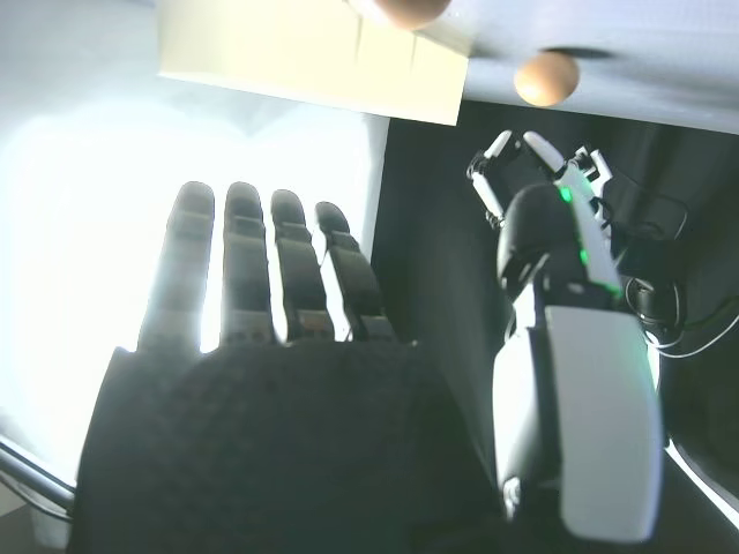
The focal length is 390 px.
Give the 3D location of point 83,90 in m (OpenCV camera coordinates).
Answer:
(-0.301, -0.216, 0.375)

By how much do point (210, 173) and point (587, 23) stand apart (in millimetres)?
460

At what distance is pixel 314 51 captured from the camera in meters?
0.301

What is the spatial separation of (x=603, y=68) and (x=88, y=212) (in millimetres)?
554

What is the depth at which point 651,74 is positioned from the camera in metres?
0.325

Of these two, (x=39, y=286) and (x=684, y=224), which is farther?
(x=684, y=224)

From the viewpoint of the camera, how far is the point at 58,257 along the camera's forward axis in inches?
16.81

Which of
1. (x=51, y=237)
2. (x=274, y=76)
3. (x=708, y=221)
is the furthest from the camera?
(x=708, y=221)

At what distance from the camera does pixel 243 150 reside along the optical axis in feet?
1.776

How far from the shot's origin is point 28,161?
37.2 centimetres

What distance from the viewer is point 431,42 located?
1.176 feet

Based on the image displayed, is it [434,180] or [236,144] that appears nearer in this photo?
[236,144]

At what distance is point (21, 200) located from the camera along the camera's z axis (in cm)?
38.3

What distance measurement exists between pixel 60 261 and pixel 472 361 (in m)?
0.702

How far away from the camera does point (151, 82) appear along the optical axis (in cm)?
41.6

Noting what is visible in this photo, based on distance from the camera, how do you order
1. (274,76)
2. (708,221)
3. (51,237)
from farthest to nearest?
(708,221), (51,237), (274,76)

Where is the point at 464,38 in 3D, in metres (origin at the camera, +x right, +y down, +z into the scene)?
(0.072, -0.229, 0.326)

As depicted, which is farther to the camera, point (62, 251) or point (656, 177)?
point (656, 177)

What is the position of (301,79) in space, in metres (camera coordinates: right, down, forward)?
(-0.064, -0.181, 0.305)

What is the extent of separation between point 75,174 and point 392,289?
569 millimetres

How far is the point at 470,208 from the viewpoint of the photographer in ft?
2.527

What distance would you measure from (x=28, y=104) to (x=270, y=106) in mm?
277

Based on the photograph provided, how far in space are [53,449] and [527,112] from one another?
36.66 inches
